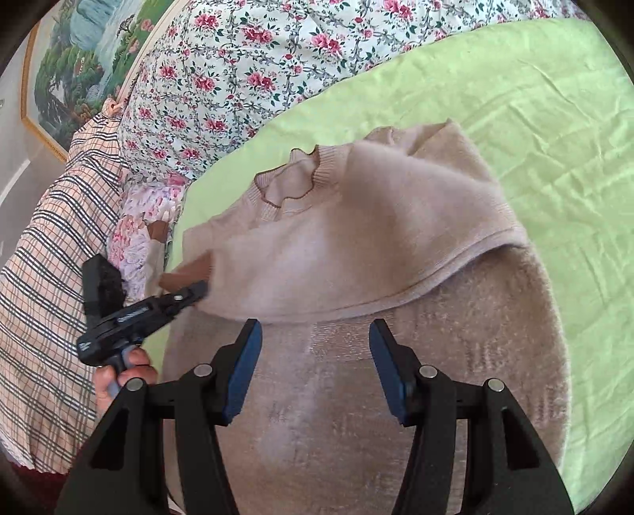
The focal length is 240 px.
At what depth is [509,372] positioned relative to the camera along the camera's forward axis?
0.09 m

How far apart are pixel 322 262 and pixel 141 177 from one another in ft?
2.44

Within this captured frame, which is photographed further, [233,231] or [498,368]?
[233,231]

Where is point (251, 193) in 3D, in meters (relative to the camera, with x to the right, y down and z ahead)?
(-0.102, -0.109, 0.366)

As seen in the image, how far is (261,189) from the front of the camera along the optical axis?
13.87 inches

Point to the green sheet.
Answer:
(555, 159)

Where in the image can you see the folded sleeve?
(357,246)

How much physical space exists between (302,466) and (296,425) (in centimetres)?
3.6

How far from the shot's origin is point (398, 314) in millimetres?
159

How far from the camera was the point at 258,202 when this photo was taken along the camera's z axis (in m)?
0.35

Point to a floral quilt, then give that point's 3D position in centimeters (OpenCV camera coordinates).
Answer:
(246, 67), at (-12.9, -35.9, 33.1)

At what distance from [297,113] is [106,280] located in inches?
15.23

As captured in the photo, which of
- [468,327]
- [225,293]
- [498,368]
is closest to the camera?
[498,368]

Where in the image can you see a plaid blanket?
(44, 258)

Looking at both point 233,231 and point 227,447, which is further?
point 233,231

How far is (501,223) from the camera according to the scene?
0.346 ft

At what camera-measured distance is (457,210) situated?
0.13 meters

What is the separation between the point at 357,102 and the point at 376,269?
0.914 feet

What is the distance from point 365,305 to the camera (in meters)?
0.17

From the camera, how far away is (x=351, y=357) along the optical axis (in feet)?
0.55

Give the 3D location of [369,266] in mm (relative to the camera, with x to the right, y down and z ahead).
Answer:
(39, 3, 174)
